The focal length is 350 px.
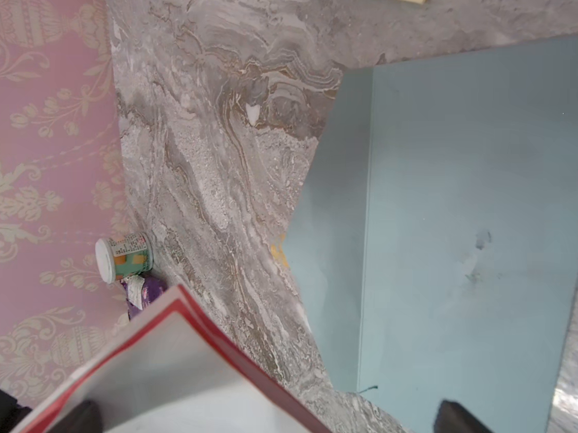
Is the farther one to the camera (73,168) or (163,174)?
(73,168)

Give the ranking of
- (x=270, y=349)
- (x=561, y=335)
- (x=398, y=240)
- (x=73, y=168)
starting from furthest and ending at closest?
(x=73, y=168), (x=270, y=349), (x=398, y=240), (x=561, y=335)

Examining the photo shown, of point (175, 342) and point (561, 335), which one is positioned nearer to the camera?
point (175, 342)

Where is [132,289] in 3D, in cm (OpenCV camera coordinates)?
(-27.0, 11.8, 57.0)

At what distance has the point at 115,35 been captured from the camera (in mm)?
529

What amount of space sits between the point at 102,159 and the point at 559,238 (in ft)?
2.230

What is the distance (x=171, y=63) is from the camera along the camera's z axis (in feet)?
1.343

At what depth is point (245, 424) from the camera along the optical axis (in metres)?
0.096

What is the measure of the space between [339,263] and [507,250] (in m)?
0.111

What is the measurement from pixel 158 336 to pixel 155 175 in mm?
452

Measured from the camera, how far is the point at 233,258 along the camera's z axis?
376 mm

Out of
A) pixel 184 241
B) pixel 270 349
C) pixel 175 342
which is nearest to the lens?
pixel 175 342

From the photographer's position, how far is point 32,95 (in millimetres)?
544

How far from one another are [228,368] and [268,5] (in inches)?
10.68

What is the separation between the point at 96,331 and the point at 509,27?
2.581 feet

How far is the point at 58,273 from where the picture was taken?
0.620 meters

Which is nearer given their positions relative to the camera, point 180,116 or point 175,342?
point 175,342

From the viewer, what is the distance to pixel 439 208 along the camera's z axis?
0.206 metres

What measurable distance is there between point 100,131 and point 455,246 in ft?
2.087

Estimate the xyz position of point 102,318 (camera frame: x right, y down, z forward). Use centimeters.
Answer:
(-39.4, 20.1, 69.2)

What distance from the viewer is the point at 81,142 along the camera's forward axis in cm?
60.6

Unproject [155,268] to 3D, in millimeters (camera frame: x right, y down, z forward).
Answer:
(-224, 82, 559)

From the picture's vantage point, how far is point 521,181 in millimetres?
176
